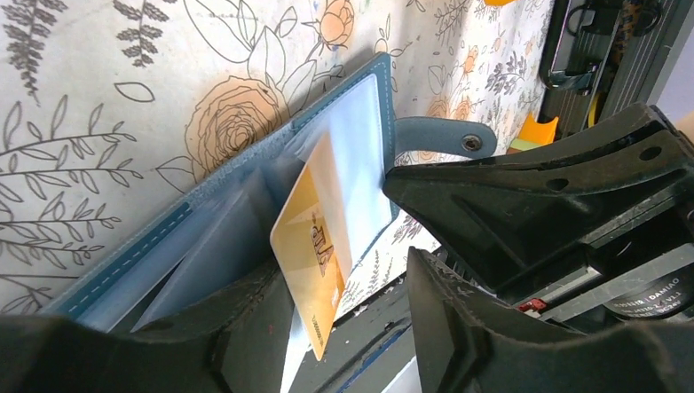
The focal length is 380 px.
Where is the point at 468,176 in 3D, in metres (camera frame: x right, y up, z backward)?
(0.057, 0.009, -0.179)

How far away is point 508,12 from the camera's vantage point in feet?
0.907

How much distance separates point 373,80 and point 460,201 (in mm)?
72

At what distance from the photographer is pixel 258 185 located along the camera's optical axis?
0.421 ft

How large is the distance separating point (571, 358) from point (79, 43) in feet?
0.341

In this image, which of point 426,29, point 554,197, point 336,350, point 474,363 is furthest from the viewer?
point 336,350

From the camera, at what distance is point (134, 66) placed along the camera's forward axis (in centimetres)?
9.2

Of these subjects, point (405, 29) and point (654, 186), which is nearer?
point (654, 186)

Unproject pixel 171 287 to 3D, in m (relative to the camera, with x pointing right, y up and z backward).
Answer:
(-0.046, -0.024, -0.101)

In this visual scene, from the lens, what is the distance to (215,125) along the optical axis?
11.5cm

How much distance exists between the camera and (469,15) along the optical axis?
227 millimetres

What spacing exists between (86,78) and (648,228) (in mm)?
198

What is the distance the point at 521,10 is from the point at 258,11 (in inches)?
10.23

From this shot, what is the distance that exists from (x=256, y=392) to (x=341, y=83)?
0.109 m

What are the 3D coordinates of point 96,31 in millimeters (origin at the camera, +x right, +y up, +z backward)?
(-54, 36, -84)

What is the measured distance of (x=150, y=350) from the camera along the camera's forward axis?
0.143 feet

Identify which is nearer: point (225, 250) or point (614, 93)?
point (225, 250)

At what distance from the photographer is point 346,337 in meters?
0.240

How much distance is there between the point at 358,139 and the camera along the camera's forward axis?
0.165 m

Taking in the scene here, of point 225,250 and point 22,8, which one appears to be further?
point 225,250

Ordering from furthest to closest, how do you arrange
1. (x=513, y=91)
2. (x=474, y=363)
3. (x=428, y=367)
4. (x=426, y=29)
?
1. (x=513, y=91)
2. (x=426, y=29)
3. (x=428, y=367)
4. (x=474, y=363)

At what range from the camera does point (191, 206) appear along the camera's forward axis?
114 millimetres

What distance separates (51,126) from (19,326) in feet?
0.218
